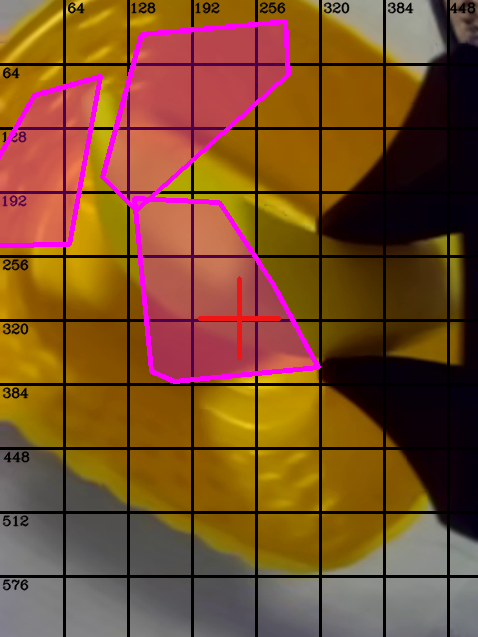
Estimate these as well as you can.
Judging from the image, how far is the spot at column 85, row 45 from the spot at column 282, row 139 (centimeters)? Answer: 11.2 centimetres
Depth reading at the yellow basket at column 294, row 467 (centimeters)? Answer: 22.6 centimetres
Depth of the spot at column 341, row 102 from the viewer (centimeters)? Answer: 20.3 centimetres
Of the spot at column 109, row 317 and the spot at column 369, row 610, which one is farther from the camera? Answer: the spot at column 369, row 610
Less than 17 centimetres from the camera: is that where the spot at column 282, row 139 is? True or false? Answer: false
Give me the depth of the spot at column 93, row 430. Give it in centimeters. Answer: 18.0 centimetres
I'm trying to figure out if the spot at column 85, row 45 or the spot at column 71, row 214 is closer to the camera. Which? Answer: the spot at column 85, row 45
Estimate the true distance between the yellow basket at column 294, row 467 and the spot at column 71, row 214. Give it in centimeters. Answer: 17.0 centimetres
